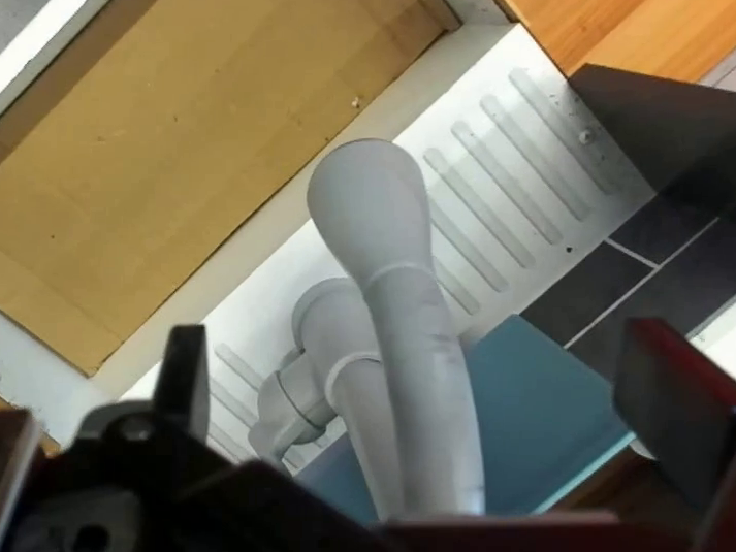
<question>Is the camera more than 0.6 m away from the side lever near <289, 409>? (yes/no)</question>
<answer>No.</answer>
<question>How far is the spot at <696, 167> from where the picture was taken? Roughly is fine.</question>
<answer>The camera is 32 cm from the spot at <696, 167>.</answer>
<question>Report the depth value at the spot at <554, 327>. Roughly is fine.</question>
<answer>It's roughly 37 cm from the lens.</answer>
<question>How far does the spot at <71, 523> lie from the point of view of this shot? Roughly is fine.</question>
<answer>Looks like 11 cm.</answer>
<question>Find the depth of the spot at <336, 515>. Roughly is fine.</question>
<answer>Around 9 cm.</answer>
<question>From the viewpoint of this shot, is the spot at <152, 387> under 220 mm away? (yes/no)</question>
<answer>No.</answer>
